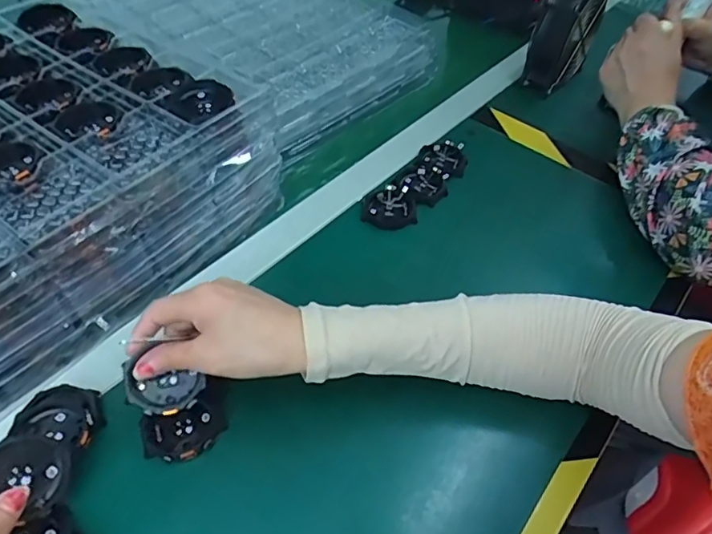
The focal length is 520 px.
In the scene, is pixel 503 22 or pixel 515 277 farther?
pixel 503 22

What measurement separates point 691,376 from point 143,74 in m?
0.469

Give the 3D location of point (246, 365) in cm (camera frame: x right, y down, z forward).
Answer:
(-6.9, 6.2, 33.1)

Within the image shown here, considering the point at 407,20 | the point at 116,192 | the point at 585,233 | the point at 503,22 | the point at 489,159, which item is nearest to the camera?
the point at 116,192

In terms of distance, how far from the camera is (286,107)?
1.832 ft

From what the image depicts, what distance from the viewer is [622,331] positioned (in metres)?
0.337

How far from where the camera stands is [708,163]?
1.549ft

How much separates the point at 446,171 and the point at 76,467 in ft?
1.391

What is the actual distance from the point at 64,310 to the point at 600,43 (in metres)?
0.704

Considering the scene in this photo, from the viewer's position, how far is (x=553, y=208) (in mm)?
546

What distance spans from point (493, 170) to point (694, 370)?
0.329 metres

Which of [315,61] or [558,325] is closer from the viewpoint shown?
[558,325]

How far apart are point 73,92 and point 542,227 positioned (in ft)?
1.494

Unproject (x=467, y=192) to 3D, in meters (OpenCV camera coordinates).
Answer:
(0.118, -0.079, 0.549)

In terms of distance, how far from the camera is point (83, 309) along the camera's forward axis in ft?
1.290

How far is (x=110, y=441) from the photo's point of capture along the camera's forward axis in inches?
14.71

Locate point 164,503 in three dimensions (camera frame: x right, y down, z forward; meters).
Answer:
(-0.140, 0.174, 0.384)

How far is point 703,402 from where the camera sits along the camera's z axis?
0.881 feet

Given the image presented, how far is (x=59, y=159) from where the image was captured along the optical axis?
39.1cm

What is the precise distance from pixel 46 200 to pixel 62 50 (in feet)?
0.662

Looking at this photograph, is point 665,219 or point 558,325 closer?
point 558,325

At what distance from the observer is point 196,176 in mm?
423

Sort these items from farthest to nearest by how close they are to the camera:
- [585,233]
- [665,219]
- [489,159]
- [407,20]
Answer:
[407,20]
[489,159]
[585,233]
[665,219]
